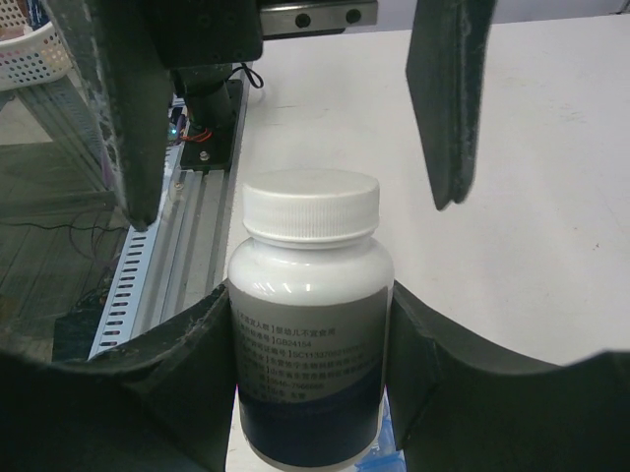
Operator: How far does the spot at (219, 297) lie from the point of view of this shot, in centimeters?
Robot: 11.8 cm.
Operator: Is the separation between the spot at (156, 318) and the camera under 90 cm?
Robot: Yep.
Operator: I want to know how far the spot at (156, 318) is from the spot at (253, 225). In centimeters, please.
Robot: 34.3 cm.
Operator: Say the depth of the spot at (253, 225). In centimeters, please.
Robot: 10.1 cm.
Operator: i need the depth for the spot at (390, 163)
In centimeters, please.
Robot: 50.3 cm.
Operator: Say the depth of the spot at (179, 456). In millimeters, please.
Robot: 79 mm.
